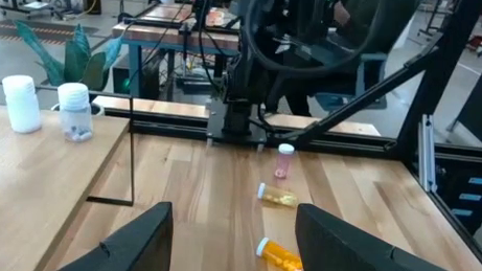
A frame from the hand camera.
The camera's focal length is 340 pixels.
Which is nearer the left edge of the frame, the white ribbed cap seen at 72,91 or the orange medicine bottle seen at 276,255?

The white ribbed cap

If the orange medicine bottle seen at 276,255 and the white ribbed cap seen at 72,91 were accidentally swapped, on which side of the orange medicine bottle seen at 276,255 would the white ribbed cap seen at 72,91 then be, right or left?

Right

